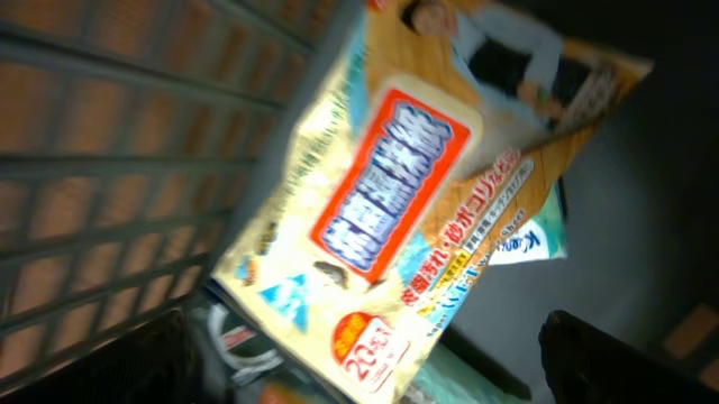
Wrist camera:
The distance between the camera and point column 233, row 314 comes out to 21 cm.
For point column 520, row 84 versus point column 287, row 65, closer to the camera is point column 520, row 84.
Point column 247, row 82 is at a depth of 17 cm.
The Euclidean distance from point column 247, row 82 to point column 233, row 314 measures 13 cm.
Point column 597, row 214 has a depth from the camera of 19 cm.
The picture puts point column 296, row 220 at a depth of 18 cm.
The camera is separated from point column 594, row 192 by 19 cm.
